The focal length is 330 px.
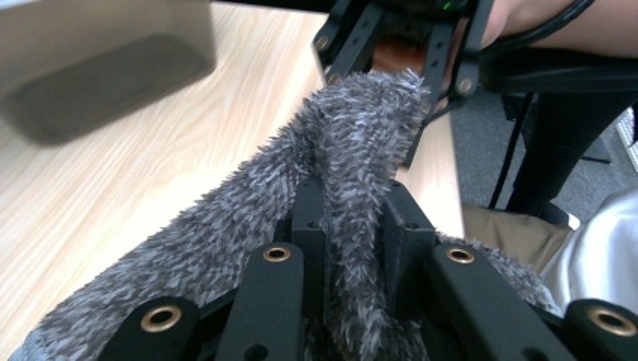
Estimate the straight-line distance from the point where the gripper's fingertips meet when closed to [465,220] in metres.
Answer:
0.30

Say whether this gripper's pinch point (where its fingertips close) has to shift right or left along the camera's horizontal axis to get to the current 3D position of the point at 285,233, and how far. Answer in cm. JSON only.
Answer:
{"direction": "left", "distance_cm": 1.9}

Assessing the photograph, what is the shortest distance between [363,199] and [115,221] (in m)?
0.23

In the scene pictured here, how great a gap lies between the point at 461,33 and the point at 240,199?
144 millimetres

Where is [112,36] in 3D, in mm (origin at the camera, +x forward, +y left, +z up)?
(263, 168, 117)

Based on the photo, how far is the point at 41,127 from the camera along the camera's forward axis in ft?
0.90

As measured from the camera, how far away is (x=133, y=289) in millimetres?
80

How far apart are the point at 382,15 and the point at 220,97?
0.706 feet

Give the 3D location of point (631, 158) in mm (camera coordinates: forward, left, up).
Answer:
(1218, -1172, 83)

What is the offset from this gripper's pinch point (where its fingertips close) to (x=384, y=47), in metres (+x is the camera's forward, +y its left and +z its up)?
(0.088, -0.031, 0.090)

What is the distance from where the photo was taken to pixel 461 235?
0.25 m

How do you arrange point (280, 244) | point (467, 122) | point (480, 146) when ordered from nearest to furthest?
point (280, 244) < point (480, 146) < point (467, 122)

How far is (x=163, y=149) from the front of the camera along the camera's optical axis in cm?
29.4

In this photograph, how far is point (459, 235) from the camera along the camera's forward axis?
25.2 cm

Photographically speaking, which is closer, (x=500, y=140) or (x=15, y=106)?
(x=15, y=106)

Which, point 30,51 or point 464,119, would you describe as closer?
point 30,51

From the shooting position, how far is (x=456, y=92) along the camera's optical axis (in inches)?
6.12

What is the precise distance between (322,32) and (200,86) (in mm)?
220

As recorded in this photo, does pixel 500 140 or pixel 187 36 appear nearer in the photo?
pixel 187 36

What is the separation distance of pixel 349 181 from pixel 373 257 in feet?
0.07

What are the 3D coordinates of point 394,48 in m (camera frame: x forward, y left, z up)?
(0.200, -0.047, 0.081)

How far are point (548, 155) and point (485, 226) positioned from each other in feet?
0.53

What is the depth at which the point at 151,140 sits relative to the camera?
0.30 meters

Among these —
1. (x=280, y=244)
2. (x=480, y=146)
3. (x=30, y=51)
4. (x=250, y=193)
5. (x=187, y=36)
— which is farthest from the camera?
(x=480, y=146)

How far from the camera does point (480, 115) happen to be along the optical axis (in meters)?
1.37

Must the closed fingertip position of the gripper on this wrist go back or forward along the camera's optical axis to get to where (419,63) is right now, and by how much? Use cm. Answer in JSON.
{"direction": "forward", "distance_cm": 8.4}

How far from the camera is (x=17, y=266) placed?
0.731 feet
